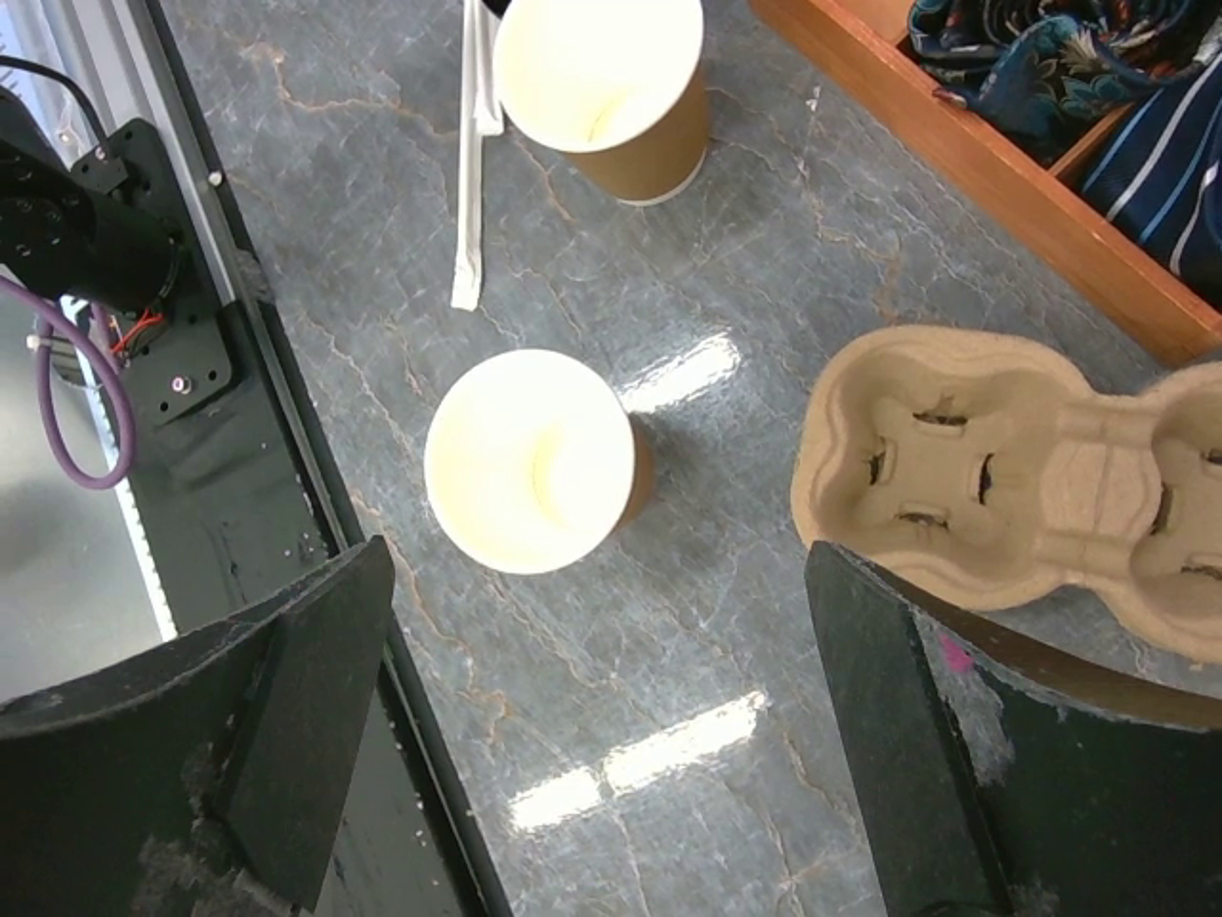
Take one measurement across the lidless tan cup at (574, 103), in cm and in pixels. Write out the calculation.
True size ≈ 8.8 cm
Endpoints: (503, 103), (707, 103)
Size in the image = 707 - 503 = 204 px
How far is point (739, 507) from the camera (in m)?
0.360
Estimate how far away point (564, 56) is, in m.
0.337
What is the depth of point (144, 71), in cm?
49.5
